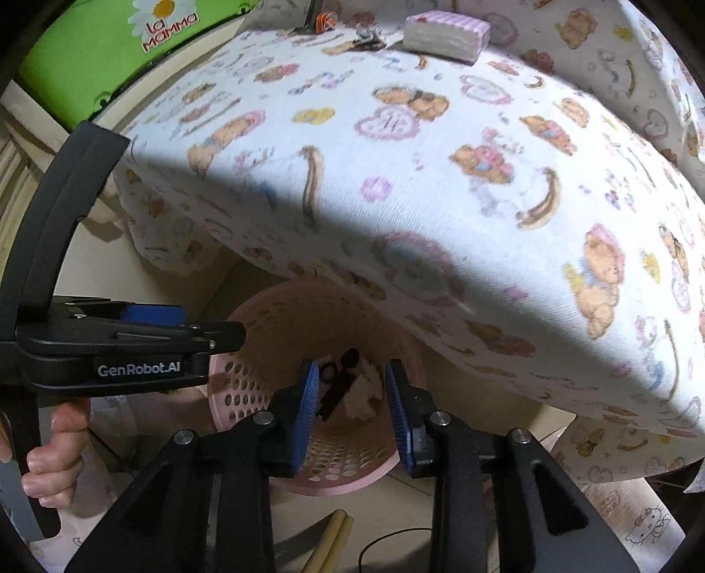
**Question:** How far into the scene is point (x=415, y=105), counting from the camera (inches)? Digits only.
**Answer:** 3.8

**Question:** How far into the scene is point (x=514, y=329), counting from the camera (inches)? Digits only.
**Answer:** 3.0

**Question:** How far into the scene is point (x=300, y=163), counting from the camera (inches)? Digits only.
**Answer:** 3.5

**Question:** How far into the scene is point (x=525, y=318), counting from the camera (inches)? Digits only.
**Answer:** 2.7

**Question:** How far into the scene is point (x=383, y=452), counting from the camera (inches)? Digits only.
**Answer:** 10.3

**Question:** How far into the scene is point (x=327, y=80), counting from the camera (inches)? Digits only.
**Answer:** 4.5

